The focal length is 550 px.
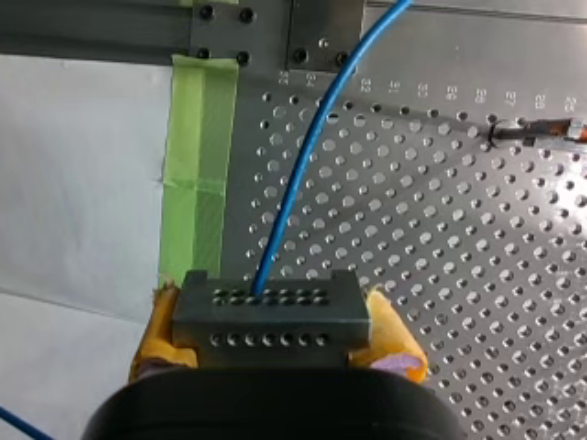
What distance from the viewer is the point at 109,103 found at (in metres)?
0.426

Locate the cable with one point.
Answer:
(307,154)

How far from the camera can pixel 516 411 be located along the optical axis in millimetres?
431

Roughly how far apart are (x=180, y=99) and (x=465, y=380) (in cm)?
30.6

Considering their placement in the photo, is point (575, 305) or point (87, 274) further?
point (87, 274)

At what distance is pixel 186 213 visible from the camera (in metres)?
0.432

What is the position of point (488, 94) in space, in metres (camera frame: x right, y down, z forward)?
(0.137, -0.088, 0.401)

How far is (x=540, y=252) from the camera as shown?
41.7cm

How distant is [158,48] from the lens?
42.2 centimetres

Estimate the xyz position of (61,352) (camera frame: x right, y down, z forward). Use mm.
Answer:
(-200, 115, 464)

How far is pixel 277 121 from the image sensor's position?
0.415m

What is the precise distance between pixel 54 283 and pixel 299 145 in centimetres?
23.6

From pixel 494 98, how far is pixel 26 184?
36.6 centimetres

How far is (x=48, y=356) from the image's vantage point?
18.35 inches

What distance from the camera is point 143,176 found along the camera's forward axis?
43.1 cm

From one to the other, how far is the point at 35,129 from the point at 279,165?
19.9 cm

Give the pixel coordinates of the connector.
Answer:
[270,318]

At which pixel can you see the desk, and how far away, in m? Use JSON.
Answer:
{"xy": [441, 275], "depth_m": 0.421}

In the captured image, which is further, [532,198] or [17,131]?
[17,131]

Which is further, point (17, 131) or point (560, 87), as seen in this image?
point (17, 131)
